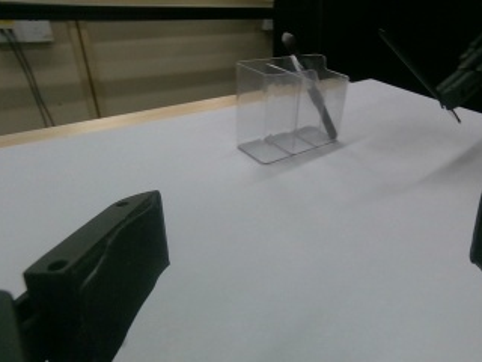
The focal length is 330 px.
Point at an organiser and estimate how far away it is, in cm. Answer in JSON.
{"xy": [291, 92], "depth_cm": 33.8}
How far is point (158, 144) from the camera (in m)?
0.385
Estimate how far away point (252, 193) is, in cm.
31.6
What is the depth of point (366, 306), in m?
0.215
